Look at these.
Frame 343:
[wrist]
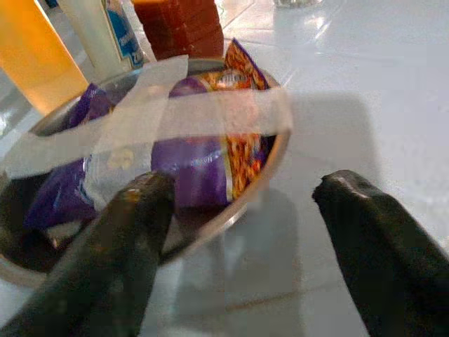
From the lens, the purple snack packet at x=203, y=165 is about 118 mm away.
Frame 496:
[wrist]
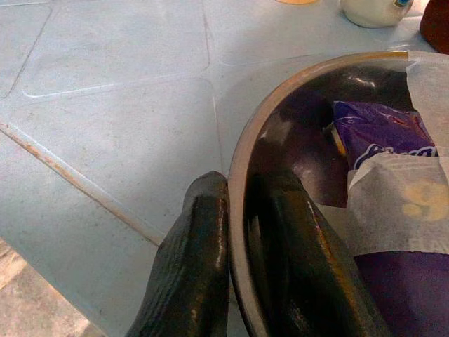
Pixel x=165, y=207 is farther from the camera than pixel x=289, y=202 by 45 mm.
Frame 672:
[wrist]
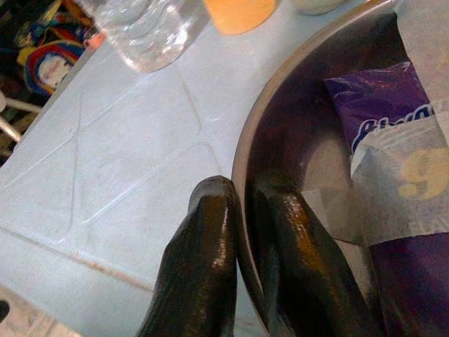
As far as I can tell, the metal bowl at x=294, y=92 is 126 mm from the camera.
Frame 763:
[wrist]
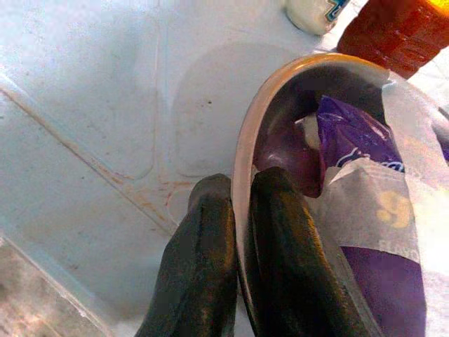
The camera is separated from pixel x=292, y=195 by 70 mm.
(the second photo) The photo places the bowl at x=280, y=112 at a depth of 117 mm.
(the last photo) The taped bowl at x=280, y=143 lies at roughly 128 mm from the camera.
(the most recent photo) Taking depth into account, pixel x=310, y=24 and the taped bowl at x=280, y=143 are 139 mm apart.
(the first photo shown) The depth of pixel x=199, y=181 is 117 mm.
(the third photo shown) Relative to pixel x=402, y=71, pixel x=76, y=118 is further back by 163 mm.
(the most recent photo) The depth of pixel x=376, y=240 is 89 mm.
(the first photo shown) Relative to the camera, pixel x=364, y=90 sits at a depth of 183 mm.
